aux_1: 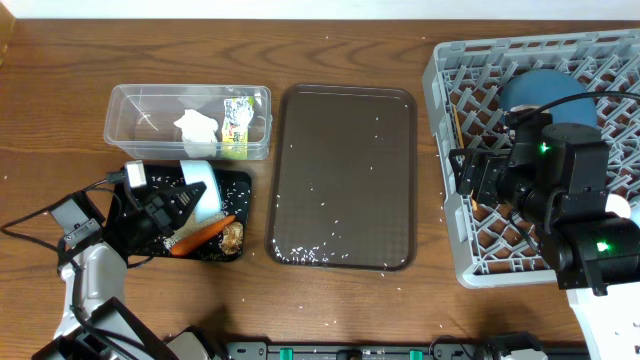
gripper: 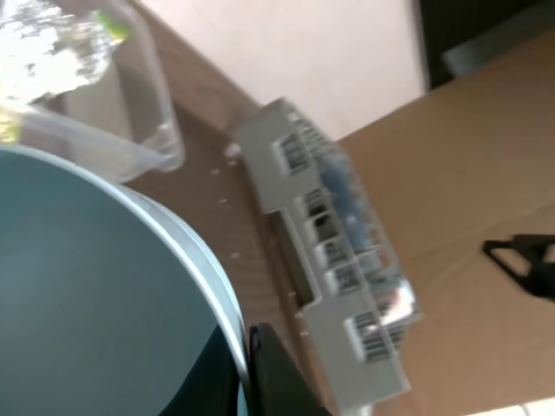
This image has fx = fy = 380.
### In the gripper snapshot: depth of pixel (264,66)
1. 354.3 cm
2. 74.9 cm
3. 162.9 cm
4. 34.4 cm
2

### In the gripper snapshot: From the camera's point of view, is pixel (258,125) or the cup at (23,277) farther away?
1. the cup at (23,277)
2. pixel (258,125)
2

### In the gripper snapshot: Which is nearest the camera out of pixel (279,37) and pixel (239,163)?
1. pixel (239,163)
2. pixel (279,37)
1

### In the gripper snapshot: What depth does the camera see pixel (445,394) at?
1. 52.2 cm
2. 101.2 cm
2

